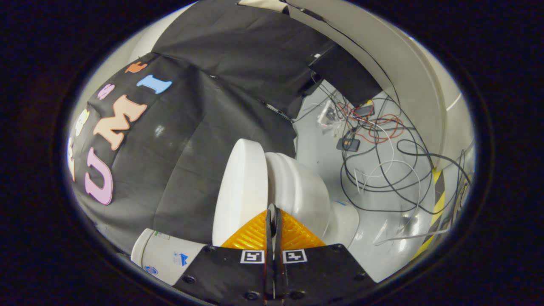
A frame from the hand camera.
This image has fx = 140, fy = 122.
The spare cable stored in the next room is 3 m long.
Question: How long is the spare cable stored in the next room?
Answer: The spare cable is 3 m long.

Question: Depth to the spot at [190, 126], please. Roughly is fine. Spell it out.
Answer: sixty-eight centimetres

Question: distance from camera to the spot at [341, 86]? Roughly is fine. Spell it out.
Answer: forty-eight centimetres

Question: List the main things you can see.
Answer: Gripper, white rounded objects, colourful letters, black cloth, cables

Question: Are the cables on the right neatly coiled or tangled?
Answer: They are loose and tangled.

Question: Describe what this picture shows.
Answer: A fisheye view shows a gripper with yellow-orange fingers at white rounded objects, with colourful letters on a black covering to the left and tangled cables on a grey floor to the right.

